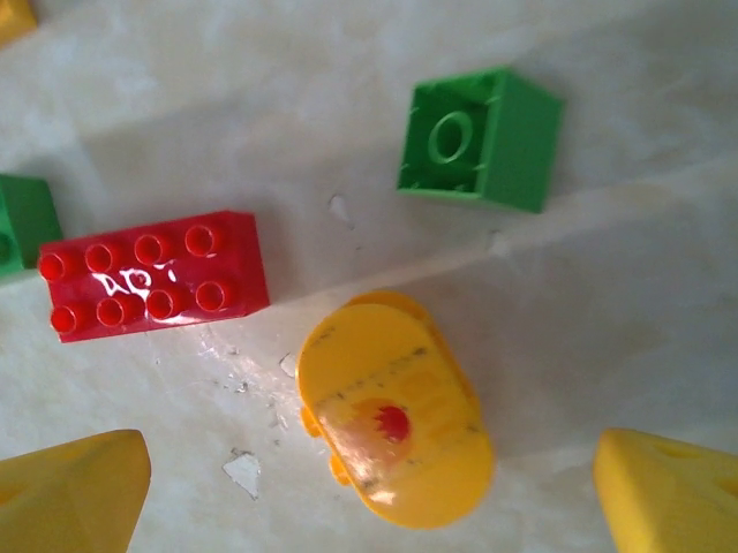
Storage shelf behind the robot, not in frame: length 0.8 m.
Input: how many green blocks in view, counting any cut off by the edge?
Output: There are two green blocks, one of them cut off at the left edge.
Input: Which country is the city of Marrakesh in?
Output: Marrakesh is in Morocco.
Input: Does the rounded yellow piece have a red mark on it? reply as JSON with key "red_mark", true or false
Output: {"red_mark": true}
Input: Estimate depth: the red eight-stud brick at (153,288). In centimetres, please. A rough figure will do. Just the number.
Output: 13
Input: does the rounded yellow brick at (392,415) sit closer to the lens than the surface at (654,447) does
Write 1 for yes and 0 for no.
Output: 0
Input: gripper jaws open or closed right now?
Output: The gripper jaws are open.
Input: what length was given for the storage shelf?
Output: 0.8 m
